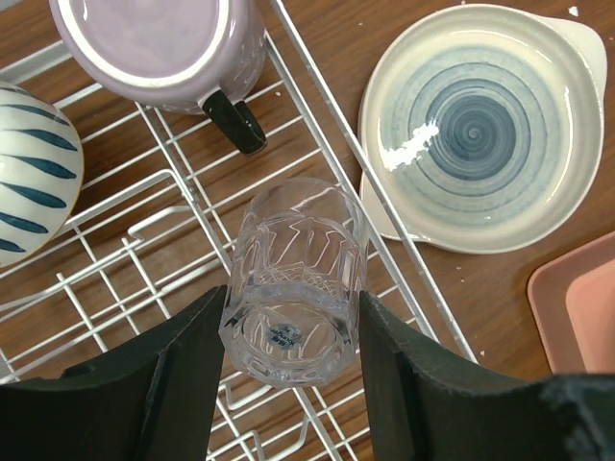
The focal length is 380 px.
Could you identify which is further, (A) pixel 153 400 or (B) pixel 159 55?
(B) pixel 159 55

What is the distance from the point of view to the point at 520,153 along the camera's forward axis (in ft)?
0.964

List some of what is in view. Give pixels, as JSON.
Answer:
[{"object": "clear glass", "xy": [300, 251]}]

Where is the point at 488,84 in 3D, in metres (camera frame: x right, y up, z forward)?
(0.137, 0.117, 0.291)

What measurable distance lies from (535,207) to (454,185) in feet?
0.224

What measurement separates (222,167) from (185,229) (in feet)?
0.182

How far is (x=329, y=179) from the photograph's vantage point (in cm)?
29.4

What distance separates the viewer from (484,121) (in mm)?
292

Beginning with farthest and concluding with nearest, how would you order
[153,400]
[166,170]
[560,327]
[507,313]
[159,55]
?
[507,313] > [560,327] > [166,170] > [159,55] > [153,400]

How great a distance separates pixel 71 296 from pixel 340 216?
8.39 inches

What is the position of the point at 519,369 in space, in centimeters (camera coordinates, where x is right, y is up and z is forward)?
(17.0, -11.2, 30.7)

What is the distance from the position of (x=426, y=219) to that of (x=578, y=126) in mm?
142

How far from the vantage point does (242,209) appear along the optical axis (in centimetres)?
29.2

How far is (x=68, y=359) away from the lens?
28.8 cm

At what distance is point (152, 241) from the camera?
0.284 meters

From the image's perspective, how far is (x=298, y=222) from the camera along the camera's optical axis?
0.484 ft

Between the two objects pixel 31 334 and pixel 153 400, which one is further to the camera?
pixel 31 334

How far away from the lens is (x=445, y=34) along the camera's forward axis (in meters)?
0.285
